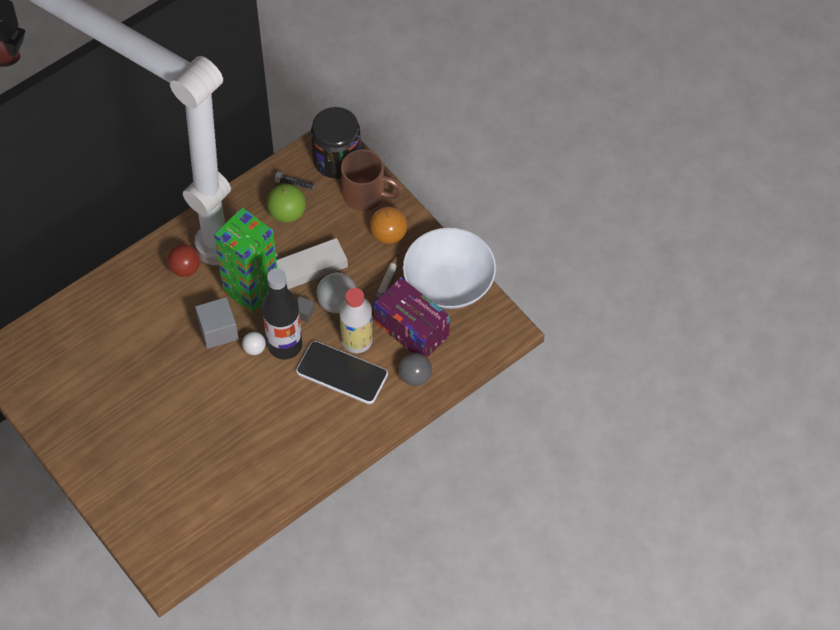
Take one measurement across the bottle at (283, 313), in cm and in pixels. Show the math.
Physical span ≈ 5.8 cm
Opposite edges: (264, 316), (299, 311)
Span in the image = √((299 − 264)² + (316 − 311)²) = 35 px
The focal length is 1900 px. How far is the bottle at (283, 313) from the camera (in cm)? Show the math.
Depth = focal length × physical span / span in the image = 1900 × 5.8 / 35 = 314.9 cm
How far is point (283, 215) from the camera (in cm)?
334.2
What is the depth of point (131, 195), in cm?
374.1
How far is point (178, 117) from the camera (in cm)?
365.1
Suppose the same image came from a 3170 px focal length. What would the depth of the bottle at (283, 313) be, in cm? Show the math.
Depth = focal length × physical span / span in the image = 3170 × 5.8 / 35 = 525.3 cm
